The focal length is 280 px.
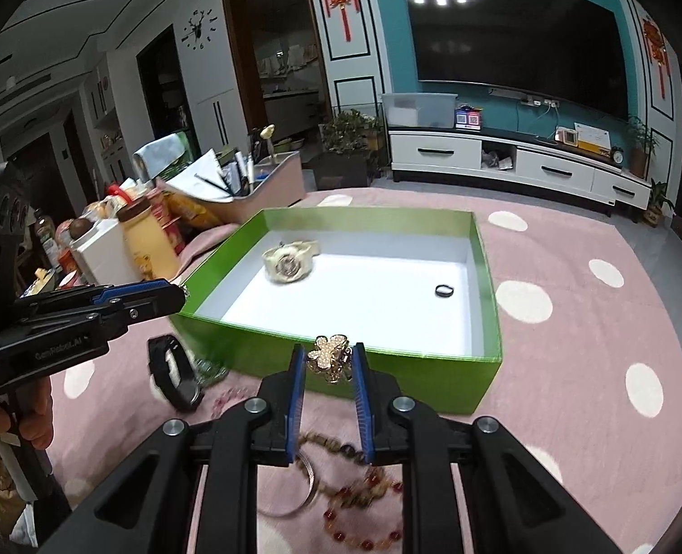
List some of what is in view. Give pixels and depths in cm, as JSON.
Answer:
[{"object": "green box", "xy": [488, 304], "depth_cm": 18.5}, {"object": "brooch", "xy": [330, 357], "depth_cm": 12.5}]

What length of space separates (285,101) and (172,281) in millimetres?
3265

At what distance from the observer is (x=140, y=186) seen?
0.538 m

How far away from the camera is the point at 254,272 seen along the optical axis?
0.360 metres

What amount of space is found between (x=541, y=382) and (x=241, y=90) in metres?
2.867

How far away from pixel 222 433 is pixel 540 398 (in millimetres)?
238

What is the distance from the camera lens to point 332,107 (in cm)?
190.6

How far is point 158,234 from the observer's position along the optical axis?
0.364 metres

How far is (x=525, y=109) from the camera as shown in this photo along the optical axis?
1354mm

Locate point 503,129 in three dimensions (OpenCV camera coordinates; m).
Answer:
(1.172, -1.053, 1.529)

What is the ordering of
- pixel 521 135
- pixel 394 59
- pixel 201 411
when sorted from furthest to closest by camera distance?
pixel 394 59 > pixel 521 135 > pixel 201 411

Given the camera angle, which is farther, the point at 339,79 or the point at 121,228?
the point at 339,79

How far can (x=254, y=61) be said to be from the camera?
2042 mm

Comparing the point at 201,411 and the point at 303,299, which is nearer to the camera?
the point at 201,411

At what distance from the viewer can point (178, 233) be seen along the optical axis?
461 millimetres

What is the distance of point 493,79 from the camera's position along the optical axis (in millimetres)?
1292

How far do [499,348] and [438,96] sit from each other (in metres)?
1.726

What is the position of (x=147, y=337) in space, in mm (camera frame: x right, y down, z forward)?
(-249, 78, 290)
